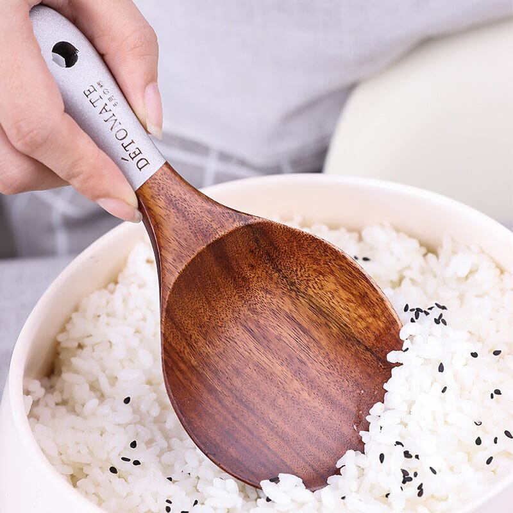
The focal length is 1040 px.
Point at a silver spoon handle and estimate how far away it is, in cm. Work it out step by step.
Position in the image: (94, 96)
Endpoints: (35, 6), (148, 177)
Size in the image = √((148 - 35)² + (177 - 6)²) = 205 px
Actual size ≈ 6.6 cm
Distance = focal length × actual size / size in the image = 1040 × 6.6 / 205 = 33.5 cm
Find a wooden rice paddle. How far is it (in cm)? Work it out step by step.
Position in the image: (238, 302)
Endpoints: (38, 6), (342, 453)
Size in the image = √((342 - 38)² + (453 - 6)²) = 541 px
Actual size ≈ 18.7 cm
Distance = focal length × actual size / size in the image = 1040 × 18.7 / 541 = 35.9 cm
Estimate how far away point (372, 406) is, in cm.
35.8
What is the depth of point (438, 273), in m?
0.396
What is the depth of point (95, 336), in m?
0.384
